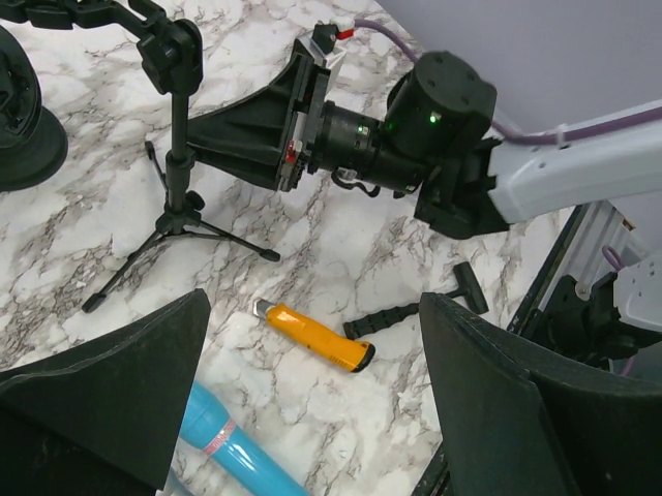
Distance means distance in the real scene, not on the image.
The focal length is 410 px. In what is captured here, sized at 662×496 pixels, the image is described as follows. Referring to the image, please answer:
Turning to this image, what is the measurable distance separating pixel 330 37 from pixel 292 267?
244 millimetres

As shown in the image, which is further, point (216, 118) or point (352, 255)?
point (352, 255)

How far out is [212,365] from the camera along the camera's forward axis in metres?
0.409

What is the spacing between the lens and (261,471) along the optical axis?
0.362m

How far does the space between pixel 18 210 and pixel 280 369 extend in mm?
307

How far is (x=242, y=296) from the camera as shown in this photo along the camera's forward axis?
0.444 m

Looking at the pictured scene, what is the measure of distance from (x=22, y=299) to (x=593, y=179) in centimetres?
49.7

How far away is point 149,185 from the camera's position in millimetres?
450

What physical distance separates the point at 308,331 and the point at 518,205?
241 mm

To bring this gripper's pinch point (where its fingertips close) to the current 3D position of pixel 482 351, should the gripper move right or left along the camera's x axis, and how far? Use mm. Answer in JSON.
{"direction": "right", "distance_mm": 40}

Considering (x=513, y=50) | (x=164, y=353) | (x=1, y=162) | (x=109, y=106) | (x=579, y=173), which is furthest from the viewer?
(x=513, y=50)

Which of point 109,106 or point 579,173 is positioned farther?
point 109,106

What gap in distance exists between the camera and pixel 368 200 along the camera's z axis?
54.8cm

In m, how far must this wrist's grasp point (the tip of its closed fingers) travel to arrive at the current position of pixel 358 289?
0.350

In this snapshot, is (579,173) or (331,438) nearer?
(579,173)

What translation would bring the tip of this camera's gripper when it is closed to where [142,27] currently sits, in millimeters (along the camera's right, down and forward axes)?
(-92, -135, 57)

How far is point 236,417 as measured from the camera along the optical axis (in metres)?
0.400

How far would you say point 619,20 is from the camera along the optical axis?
1.809ft

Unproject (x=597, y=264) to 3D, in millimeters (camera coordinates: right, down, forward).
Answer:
(439, 18, 668)

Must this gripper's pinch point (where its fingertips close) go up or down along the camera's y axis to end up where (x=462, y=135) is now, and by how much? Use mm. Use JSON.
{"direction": "up", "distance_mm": 108}

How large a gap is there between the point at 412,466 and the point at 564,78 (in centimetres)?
61.2

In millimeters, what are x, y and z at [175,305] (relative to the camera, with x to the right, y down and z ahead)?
(-50, 16, 126)

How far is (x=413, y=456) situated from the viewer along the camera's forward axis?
0.449 meters

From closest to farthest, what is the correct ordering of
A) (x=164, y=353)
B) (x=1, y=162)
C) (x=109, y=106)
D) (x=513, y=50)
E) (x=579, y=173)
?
(x=164, y=353)
(x=579, y=173)
(x=1, y=162)
(x=109, y=106)
(x=513, y=50)

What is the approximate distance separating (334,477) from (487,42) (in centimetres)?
68.1

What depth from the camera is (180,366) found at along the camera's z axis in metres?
0.122

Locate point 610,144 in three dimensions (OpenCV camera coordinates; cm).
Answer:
(19.6, -7.7, 28.4)
